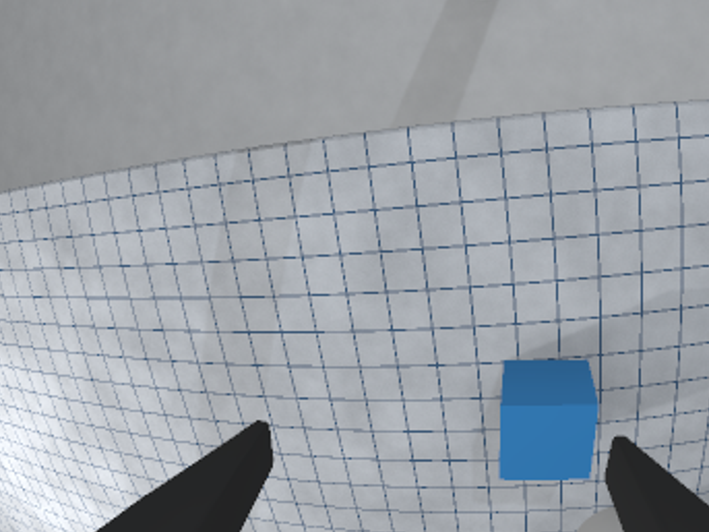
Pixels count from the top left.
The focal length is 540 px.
Operator: Still short of the cube after the jaws advance 70 mm straight ahead? (yes/no)
Robot: yes
Operator: Still short of the surface at (449, 205) after the jaws advance 100 mm straight ahead? (yes/no)
Robot: yes
Operator: Still short of the surface at (102, 415) after the jaws advance 520 mm straight ahead? (yes/no)
Robot: no
Operator: Still short of the surface at (199, 348) after the jaws advance 100 mm straight ahead? (yes/no)
Robot: yes
Operator: how much up/down does the arm need to go, in the gripper's own frame, to face the surface at (449, 205) straight on
Robot: 44 mm up
Operator: What side-to-side motion aligns the claw with the cube?
Robot: 60 mm to the right
